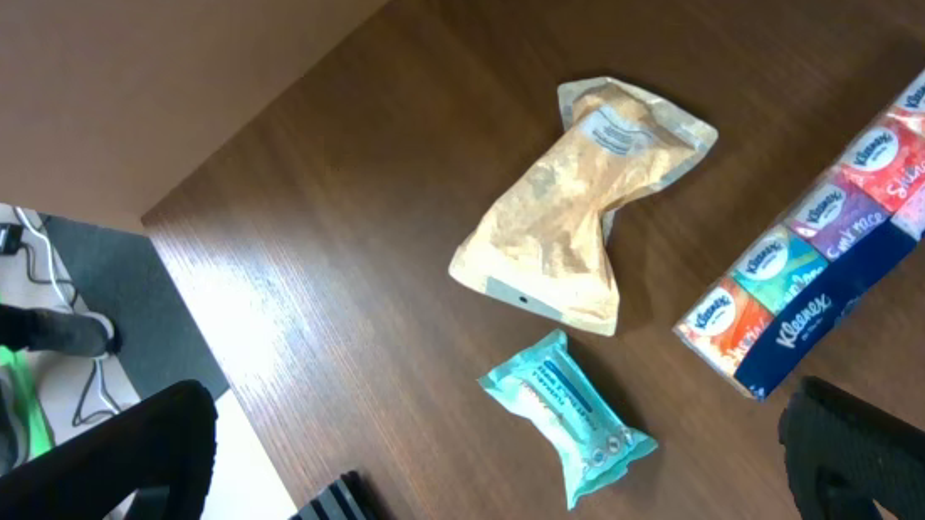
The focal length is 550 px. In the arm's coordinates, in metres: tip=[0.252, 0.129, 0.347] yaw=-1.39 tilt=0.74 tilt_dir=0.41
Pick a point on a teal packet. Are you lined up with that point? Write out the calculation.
Teal packet: at (539, 384)
Going straight down, the gripper lands at: (609, 376)
Error right in the picture ≈ -0.050 m
Error up in the picture ≈ -0.006 m
Picture right, in the arm's axes = (cos(yaw), sin(yaw)) = (cos(-1.39), sin(-1.39)) = (0.180, -0.984)
Picture up, in the arm's axes = (-sin(yaw), cos(yaw)) = (0.984, 0.180)
Move = error right × picture right + error up × picture up = -0.050 × (0.180, -0.984) + (-0.006) × (0.984, 0.180) = (-0.015, 0.048) m
New position = tip + move = (0.252, 0.129) + (-0.015, 0.048) = (0.237, 0.177) m
Length of the move = √((-0.015)² + 0.048²) = 0.050 m
Lined up (within 0.02 m)? 0.050 ≥ 0.02, so no
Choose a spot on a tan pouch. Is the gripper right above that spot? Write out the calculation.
Tan pouch: at (531, 259)
Going straight down, the gripper lands at: (609, 376)
Error right in the picture ≈ -0.058 m
Error up in the picture ≈ 0.092 m
Picture right, in the arm's axes = (cos(yaw), sin(yaw)) = (cos(-1.39), sin(-1.39)) = (0.180, -0.984)
Picture up, in the arm's axes = (-sin(yaw), cos(yaw)) = (0.984, 0.180)
Move = error right × picture right + error up × picture up = -0.058 × (0.180, -0.984) + 0.092 × (0.984, 0.180) = (0.080, 0.074) m
New position = tip + move = (0.252, 0.129) + (0.080, 0.074) = (0.332, 0.203) m
Length of the move = √(0.080² + 0.074²) = 0.109 m
Lined up (within 0.02 m)? 0.109 ≥ 0.02, so no
